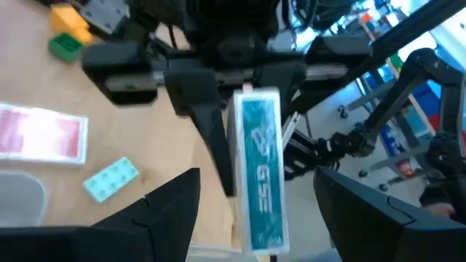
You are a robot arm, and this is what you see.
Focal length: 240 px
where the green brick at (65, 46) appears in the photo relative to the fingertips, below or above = above
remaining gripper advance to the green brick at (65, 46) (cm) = 26.0
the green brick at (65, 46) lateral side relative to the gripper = left
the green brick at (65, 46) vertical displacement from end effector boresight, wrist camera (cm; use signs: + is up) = 5.8
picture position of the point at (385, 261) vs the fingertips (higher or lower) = lower
